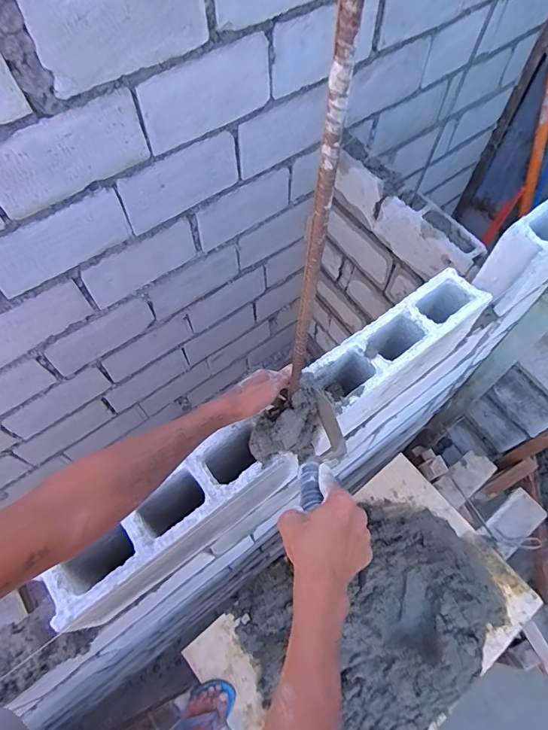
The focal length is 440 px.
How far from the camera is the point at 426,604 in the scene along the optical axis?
1082 mm

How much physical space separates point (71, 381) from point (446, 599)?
4.802 feet

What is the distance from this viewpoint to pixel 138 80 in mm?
1041

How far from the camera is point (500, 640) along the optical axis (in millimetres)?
1133

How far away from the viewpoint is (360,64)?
57.38 inches

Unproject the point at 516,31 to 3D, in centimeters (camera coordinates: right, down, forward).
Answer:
(103.3, -142.2, 186.4)

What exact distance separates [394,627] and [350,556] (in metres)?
0.85

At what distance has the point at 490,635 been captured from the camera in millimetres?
1141

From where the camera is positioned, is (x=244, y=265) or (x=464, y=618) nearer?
(x=464, y=618)

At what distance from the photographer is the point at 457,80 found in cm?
180.8

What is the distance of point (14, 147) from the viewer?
100.0cm

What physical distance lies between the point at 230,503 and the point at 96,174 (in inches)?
38.32

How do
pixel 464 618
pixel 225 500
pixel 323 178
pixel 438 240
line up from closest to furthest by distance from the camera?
1. pixel 323 178
2. pixel 225 500
3. pixel 464 618
4. pixel 438 240

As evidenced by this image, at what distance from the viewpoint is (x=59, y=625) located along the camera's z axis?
0.54 meters

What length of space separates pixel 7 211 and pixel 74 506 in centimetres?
98.7

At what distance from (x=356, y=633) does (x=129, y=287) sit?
124.9 centimetres

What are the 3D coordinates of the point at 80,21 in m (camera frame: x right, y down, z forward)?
(-0.393, -0.697, 0.886)

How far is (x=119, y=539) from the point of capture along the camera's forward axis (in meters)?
0.66

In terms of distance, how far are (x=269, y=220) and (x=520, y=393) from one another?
3.627ft

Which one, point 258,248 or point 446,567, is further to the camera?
point 258,248

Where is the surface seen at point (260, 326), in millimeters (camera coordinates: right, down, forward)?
(-70, -207, 2328)

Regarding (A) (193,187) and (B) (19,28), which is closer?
(B) (19,28)

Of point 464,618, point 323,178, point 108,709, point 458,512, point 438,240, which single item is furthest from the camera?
point 108,709
